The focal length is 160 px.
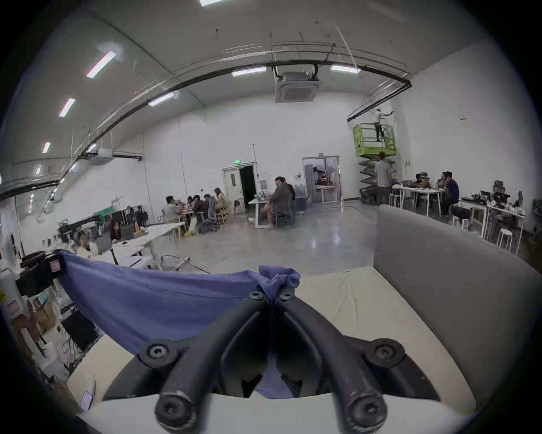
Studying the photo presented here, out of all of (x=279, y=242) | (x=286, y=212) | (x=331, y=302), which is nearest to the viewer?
(x=331, y=302)

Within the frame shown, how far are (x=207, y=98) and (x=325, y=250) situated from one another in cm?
732.5

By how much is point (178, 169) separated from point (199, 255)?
5564 millimetres

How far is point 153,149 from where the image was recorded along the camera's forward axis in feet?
20.838

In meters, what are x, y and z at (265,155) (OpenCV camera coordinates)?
(-0.244, -2.603, 6.507)

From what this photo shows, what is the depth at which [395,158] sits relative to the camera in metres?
5.289

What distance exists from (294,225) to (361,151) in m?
4.079

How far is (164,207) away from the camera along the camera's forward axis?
13.606ft

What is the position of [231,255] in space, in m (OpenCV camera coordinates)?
(-0.762, 0.724, 2.950)

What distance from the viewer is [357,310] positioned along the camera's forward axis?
0.741 metres

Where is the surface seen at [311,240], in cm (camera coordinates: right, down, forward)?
(83.2, 47.4, 322.7)

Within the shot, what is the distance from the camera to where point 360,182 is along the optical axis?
6631 millimetres

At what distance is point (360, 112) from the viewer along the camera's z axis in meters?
4.906

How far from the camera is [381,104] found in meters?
5.077

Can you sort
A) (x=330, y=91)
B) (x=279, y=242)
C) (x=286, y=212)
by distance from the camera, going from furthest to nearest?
1. (x=330, y=91)
2. (x=286, y=212)
3. (x=279, y=242)

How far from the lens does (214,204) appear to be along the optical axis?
4.649 meters

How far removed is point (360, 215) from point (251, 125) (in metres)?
5.584

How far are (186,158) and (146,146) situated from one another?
9.388ft

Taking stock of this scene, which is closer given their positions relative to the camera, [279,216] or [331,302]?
[331,302]

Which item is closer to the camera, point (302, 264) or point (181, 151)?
point (302, 264)

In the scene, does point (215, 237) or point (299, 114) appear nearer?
point (215, 237)

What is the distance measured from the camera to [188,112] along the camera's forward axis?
5992 mm

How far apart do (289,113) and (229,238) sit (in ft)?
19.024
